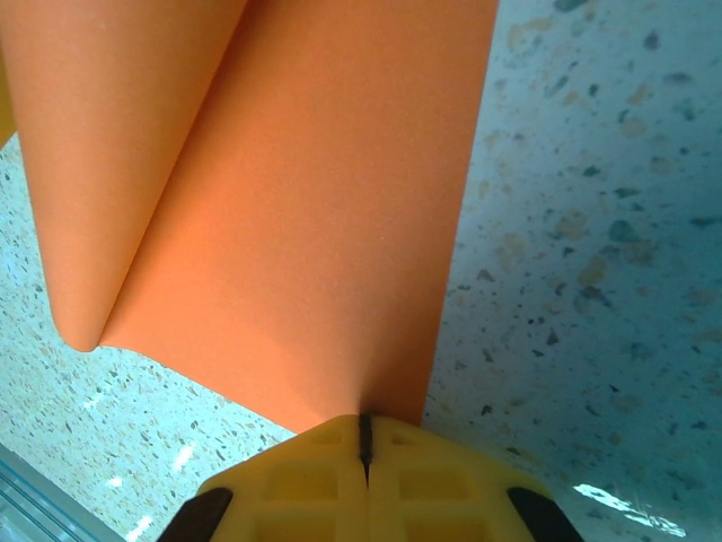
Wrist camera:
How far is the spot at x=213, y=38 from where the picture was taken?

6.5 cm

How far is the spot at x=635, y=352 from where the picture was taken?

6.1 cm

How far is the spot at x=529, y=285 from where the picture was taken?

6.4 cm

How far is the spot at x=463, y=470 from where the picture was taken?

6.8 cm

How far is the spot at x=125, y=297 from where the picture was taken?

11.6 cm

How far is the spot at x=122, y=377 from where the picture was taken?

14.0 cm

